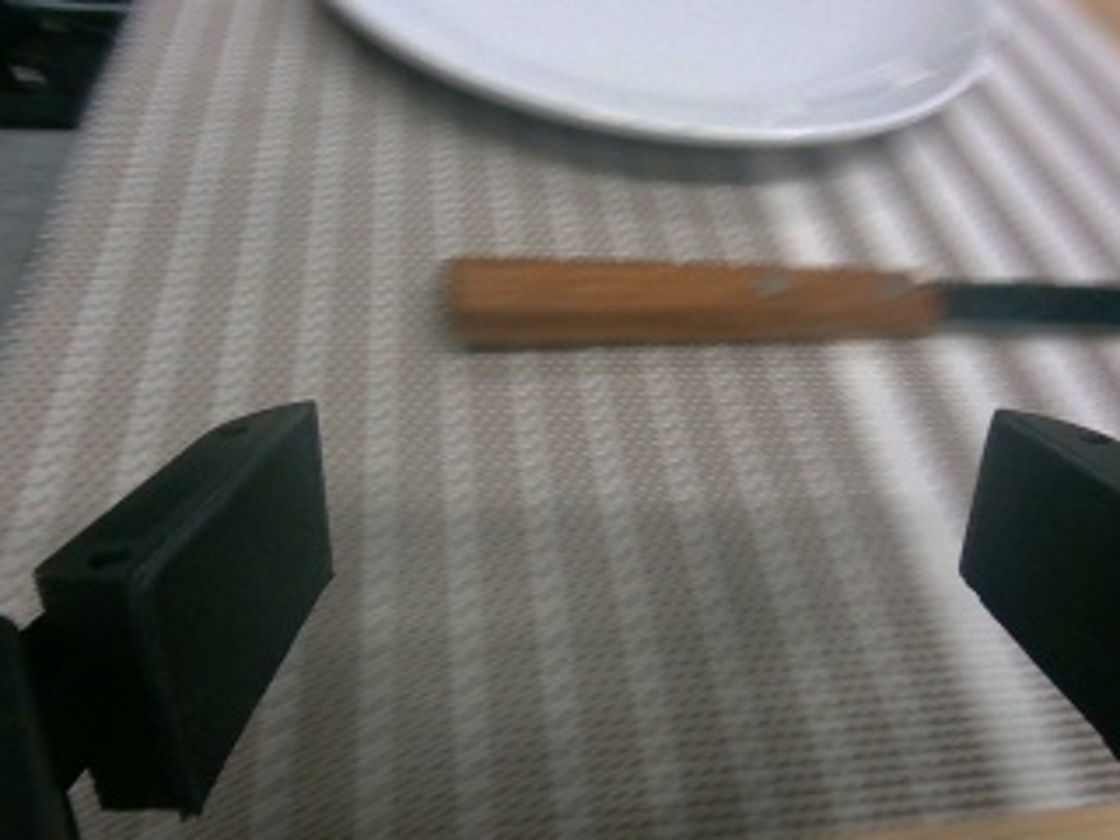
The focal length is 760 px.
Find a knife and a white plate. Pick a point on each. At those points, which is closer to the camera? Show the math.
Knife: at (694, 306), depth ≈ 14.5 cm
White plate: at (677, 57), depth ≈ 21.2 cm
Comparison: 14.5 < 21.2
Answer: knife
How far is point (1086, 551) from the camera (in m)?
0.077
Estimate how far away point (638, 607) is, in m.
0.118
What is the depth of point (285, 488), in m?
0.084
